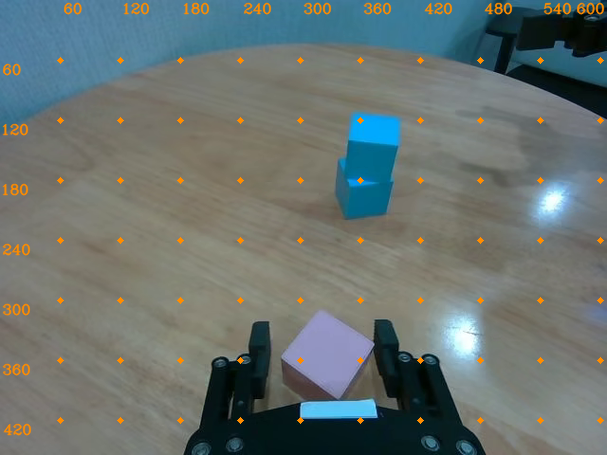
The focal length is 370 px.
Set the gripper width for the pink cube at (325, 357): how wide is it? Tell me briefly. roughly 0.031 m
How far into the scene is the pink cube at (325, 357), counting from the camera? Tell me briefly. 0.160 m or so.
